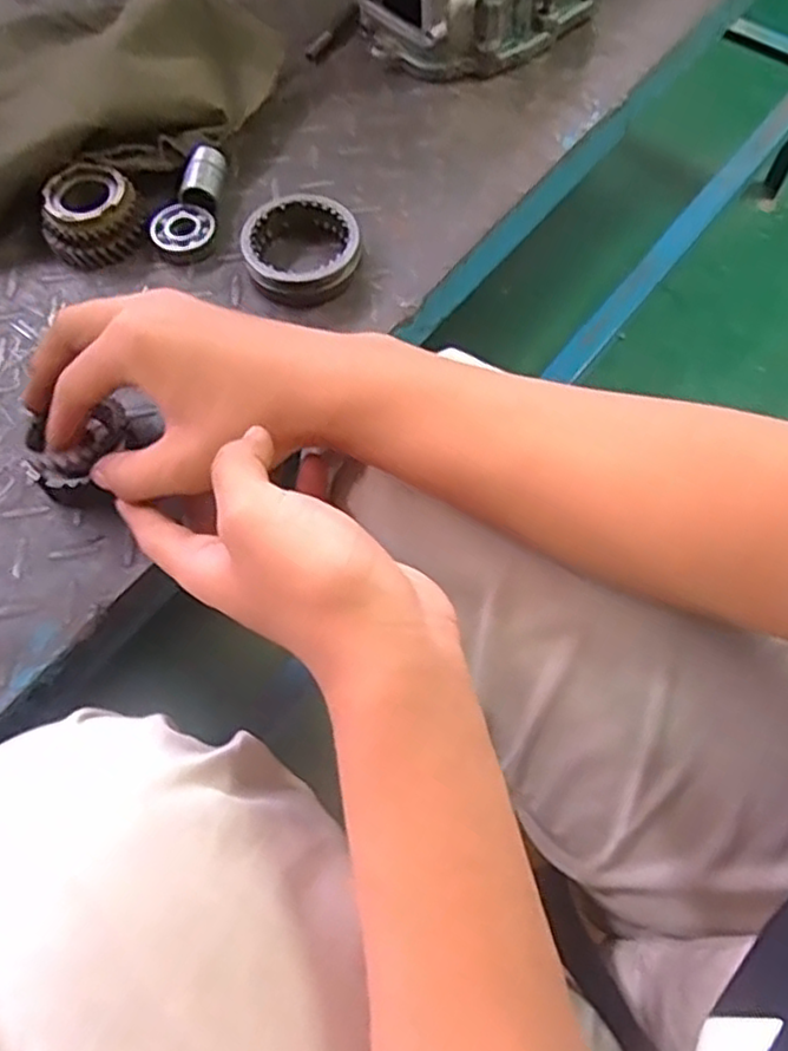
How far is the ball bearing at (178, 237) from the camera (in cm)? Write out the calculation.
Edge pixels: (148, 232), (216, 232)
Physical span: about 4.3 cm
Span in pixels = 216 - 148 = 68 px
Focal length: about 780 px
Depth = focal length * physical span / span in pixels = 780 * 4.3 / 68 = 49.3 cm
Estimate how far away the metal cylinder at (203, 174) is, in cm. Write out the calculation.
Edge pixels: (213, 146), (193, 205)
Physical span: about 3.9 cm
Span in pixels = sqrt((213 - 193)^2 + (205 - 146)^2) = 62 px
Depth = focal length * physical span / span in pixels = 780 * 3.9 / 62 = 49.1 cm
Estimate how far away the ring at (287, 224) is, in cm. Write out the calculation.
Edge pixels: (240, 249), (361, 249)
Physical span: about 7.4 cm
Span in pixels = 361 - 240 = 121 px
Depth = focal length * physical span / span in pixels = 780 * 7.4 / 121 = 47.7 cm
